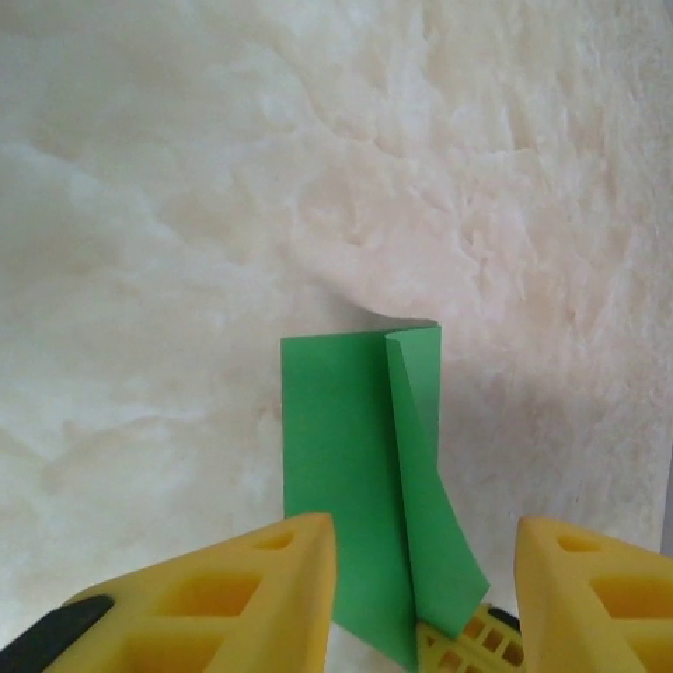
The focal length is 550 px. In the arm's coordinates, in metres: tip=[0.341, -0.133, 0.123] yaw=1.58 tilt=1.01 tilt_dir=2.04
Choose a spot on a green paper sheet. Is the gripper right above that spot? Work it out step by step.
Green paper sheet: pixel (361, 393)
Going straight down, the gripper lands at: (114, 444)
Gap right in the picture ≈ 0.102 m
Gap up in the picture ≈ 0.002 m
Picture right, in the arm's axes = (cos(yaw), sin(yaw)) = (cos(1.58), sin(1.58)) = (-0.009, 1.000)
Picture up, in the arm's axes = (-sin(yaw), cos(yaw)) = (-1.000, -0.009)
Move = gap right × picture right + gap up × picture up = 0.102 × (-0.009, 1.000) + 0.002 × (-1.000, -0.009) = (-0.003, 0.102) m
Goal = tip + move = (0.341, -0.133) + (-0.003, 0.102) = (0.338, -0.031) m
Length of the move = √((-0.003)² + 0.102²) = 0.102 m
Lined up (within 0.02 m)? 0.102 ≥ 0.02, so no
